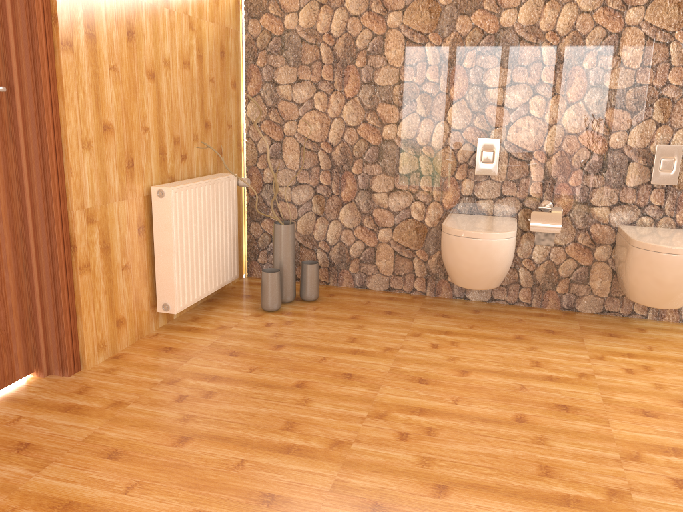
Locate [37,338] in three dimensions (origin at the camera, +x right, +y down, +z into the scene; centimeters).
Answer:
(-118, 32, 229)

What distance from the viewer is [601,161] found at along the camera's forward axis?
307cm

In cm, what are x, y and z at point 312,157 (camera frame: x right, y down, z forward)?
(-17, -58, 349)

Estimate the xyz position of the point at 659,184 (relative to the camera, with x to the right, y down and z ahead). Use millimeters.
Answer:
(1619, -364, 3006)

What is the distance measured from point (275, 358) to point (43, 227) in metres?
1.06

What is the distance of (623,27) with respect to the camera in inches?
114

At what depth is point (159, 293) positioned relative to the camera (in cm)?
279

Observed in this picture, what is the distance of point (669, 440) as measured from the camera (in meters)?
2.00

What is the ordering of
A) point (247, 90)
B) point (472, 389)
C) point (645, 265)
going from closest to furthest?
point (472, 389) < point (645, 265) < point (247, 90)

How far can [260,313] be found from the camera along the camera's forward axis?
3.13m

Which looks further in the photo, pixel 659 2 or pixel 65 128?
pixel 659 2

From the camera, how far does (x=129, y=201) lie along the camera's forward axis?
101 inches

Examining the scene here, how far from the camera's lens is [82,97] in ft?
7.34

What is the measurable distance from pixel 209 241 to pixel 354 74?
4.06ft

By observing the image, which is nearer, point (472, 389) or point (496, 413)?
point (496, 413)

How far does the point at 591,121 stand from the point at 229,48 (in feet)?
6.55

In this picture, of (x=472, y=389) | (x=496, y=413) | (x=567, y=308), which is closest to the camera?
(x=496, y=413)

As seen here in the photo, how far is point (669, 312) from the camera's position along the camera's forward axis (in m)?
3.14

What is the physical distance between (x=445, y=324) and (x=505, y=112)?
46.0 inches

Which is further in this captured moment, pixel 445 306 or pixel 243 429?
pixel 445 306

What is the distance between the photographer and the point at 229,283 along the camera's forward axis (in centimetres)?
331

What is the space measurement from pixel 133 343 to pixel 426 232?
5.54 feet

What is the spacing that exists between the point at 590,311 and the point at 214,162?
87.8 inches
